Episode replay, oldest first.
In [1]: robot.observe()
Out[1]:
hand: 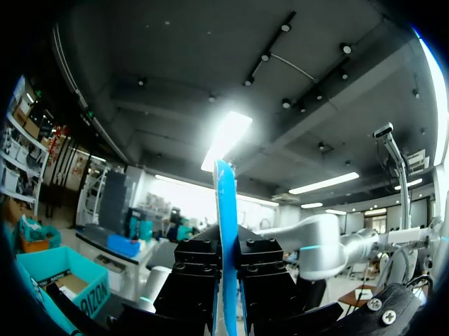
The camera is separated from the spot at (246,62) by 1.49 m.
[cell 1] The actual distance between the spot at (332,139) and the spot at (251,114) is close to 1.57 m.
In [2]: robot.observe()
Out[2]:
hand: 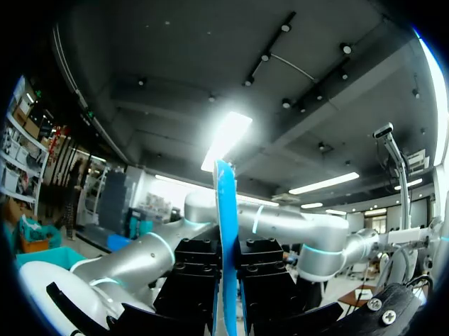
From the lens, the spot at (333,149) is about 2.41 m away.
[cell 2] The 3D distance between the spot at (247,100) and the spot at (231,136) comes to 0.66 m.
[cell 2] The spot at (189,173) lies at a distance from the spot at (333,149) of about 4.02 m.
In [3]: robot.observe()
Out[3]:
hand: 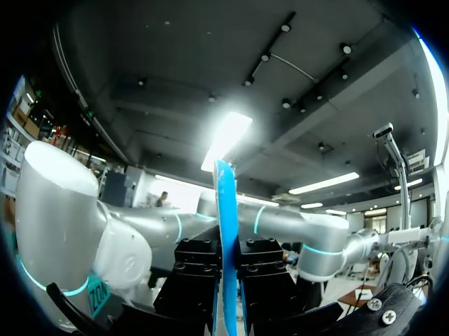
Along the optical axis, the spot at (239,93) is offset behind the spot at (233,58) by 0.52 m.
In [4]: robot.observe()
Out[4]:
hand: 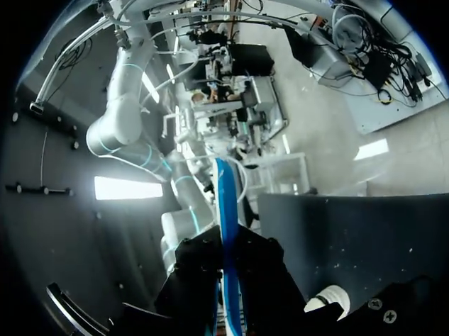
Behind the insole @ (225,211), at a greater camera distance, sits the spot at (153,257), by 3.12 m.
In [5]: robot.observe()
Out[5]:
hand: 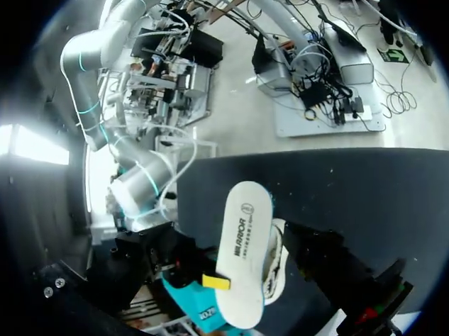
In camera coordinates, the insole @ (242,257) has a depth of 0.16 m.
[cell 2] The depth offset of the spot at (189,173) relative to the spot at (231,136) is 2.68 m.
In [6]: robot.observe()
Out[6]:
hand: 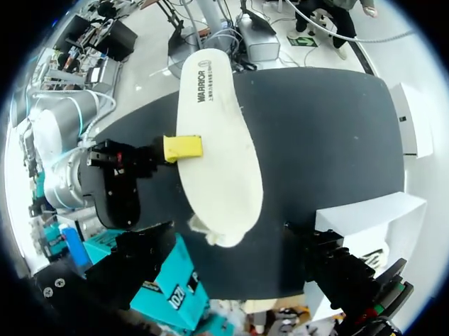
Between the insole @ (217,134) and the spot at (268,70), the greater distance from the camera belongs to the spot at (268,70).
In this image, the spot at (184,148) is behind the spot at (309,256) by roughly 0.08 m.
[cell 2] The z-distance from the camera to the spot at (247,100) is 2.07 m.
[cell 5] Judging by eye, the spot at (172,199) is 1.36 m from the camera.
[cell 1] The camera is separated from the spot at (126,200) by 1.53 m.
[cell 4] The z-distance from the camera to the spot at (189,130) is 1.38 m.
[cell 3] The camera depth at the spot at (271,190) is 4.90 m.
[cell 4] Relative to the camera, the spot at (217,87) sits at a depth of 2.13 m.
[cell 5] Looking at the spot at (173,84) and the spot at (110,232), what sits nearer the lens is the spot at (110,232).
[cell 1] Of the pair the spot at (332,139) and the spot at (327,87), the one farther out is the spot at (332,139).
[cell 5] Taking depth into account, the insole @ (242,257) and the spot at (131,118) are 4.56 m apart.
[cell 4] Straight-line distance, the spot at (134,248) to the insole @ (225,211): 3.69 m.
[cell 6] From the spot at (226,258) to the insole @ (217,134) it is 0.35 m.
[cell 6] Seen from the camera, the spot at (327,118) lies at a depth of 0.29 m.
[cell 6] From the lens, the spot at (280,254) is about 0.33 m away.
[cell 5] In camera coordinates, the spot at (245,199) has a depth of 0.17 m.
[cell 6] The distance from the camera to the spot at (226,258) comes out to 0.36 m.
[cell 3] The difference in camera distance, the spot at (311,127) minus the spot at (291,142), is -0.88 m.
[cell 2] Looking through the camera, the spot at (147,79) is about 1.91 m away.
